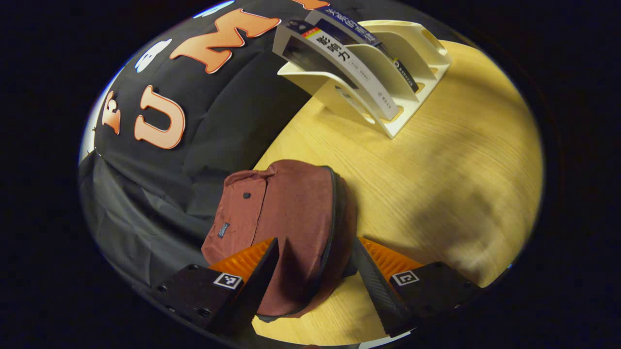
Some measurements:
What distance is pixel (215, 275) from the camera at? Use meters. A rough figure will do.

0.06

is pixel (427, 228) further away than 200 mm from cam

No

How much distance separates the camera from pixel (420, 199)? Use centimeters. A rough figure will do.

12

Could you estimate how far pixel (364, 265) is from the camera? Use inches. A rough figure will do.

4

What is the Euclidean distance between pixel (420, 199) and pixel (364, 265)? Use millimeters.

87

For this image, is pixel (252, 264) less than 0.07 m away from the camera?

No

